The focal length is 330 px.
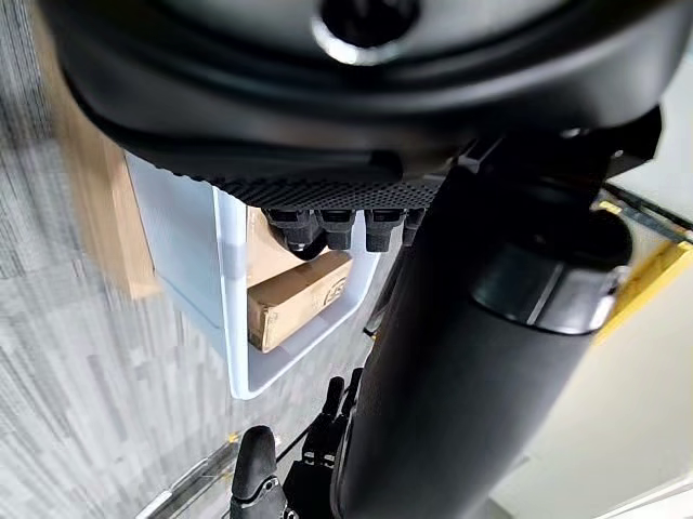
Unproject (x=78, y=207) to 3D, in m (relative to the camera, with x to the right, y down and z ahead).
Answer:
(-0.493, -0.118, 0.569)

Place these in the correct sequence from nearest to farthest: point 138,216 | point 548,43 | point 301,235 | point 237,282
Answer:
1. point 548,43
2. point 301,235
3. point 237,282
4. point 138,216

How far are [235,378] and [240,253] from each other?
0.255 meters

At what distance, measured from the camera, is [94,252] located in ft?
1.978

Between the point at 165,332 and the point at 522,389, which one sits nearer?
the point at 522,389

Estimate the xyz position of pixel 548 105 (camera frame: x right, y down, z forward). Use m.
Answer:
(0.025, -0.023, 0.044)

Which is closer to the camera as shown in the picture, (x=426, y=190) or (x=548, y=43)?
(x=548, y=43)

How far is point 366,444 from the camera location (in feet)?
0.236

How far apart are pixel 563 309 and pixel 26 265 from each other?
2.753ft

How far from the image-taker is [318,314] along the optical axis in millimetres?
742

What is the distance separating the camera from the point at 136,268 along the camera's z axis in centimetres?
58.4

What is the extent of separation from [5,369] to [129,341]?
24.0 cm

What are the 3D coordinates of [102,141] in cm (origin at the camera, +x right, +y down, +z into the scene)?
(-35.3, -18.1, 44.4)

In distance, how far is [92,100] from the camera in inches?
1.97

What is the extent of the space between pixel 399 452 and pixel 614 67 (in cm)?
7.0

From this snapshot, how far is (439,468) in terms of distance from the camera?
0.210 ft

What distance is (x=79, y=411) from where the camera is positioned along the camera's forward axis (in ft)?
2.815

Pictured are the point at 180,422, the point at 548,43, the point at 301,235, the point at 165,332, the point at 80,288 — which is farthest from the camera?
the point at 180,422

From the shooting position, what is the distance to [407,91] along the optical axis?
0.043 meters

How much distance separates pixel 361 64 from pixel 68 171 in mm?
697

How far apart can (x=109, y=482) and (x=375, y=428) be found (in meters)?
1.510

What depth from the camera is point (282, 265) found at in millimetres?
585

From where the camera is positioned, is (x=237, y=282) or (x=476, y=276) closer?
(x=476, y=276)
